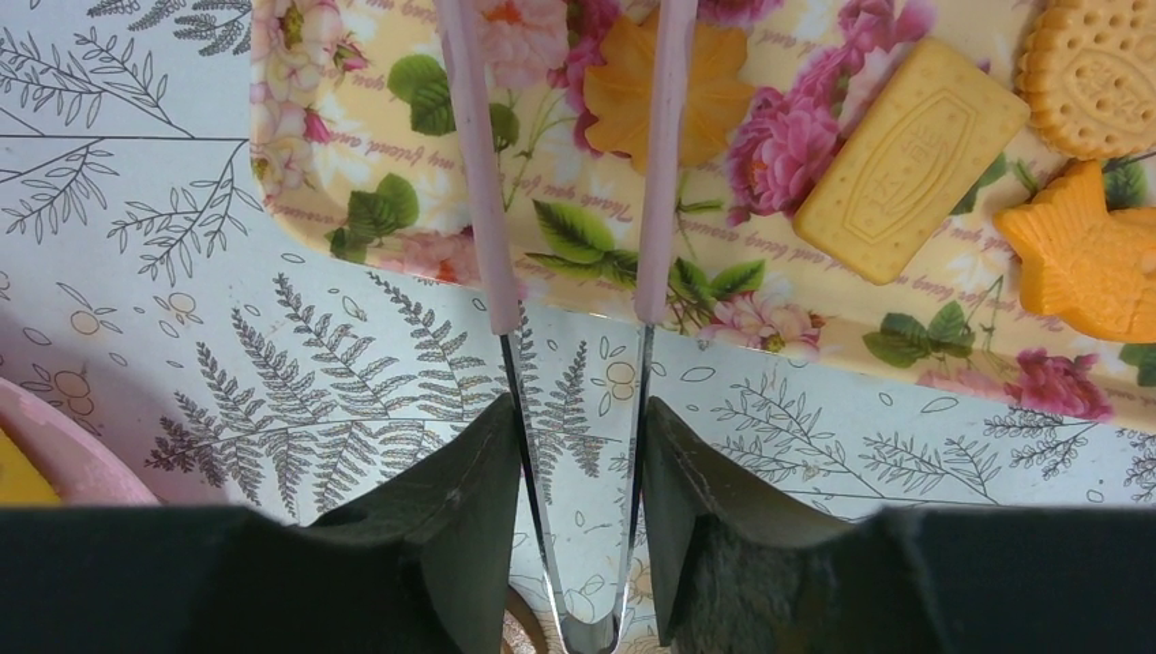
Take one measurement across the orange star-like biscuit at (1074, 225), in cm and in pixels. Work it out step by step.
Actual span ≈ 4.5 cm
Opposite edges: (1074, 164), (1074, 329)
Span in the image = 329 − 164 = 165 px
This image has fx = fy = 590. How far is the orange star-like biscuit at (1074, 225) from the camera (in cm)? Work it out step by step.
Distance = focal length × actual span / span in the image = 590 × 4.5 / 165 = 16.1 cm
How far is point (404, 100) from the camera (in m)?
0.158
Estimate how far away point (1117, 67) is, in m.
0.141
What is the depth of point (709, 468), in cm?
9.5
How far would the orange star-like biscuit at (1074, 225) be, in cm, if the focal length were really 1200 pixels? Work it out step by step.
Distance = focal length × actual span / span in the image = 1200 × 4.5 / 165 = 32.7 cm
